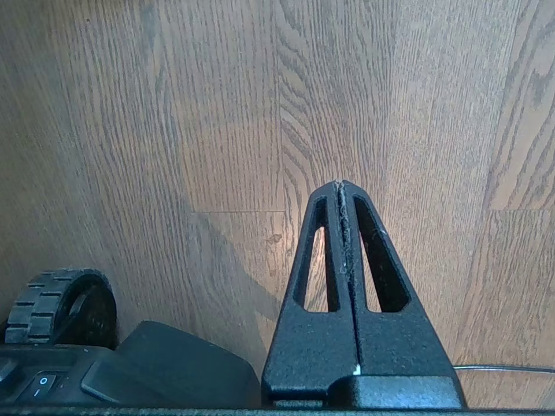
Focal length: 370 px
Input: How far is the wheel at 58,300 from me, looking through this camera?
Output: Approximately 44.4 centimeters.
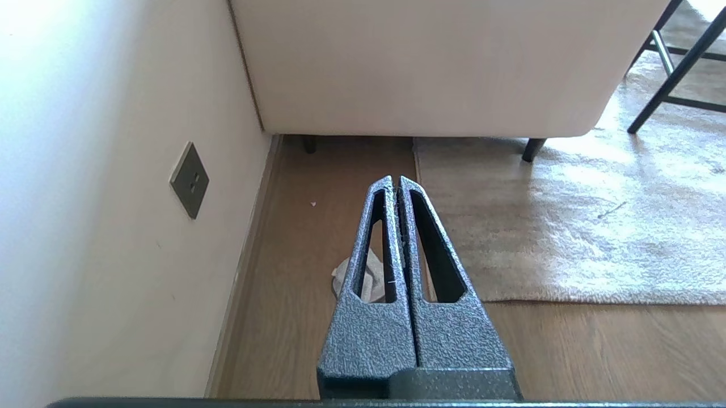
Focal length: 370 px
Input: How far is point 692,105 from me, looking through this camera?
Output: Approximately 107.1 centimeters.
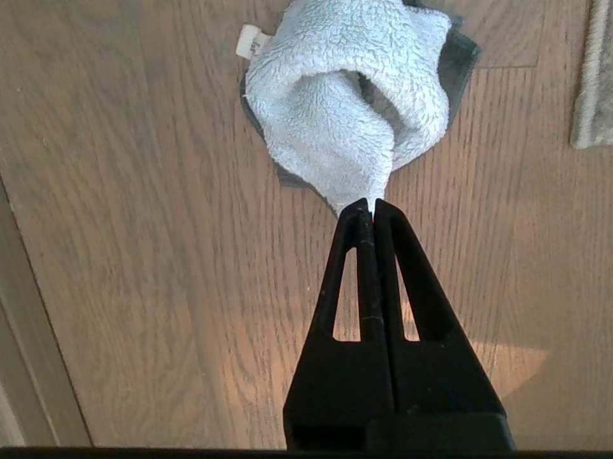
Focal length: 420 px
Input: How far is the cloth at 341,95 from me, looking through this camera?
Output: Approximately 20.3 centimeters.
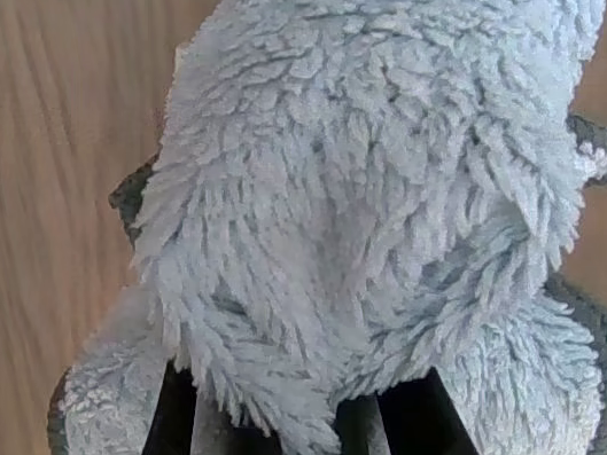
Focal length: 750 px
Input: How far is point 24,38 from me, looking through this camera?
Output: Approximately 21.6 centimeters.
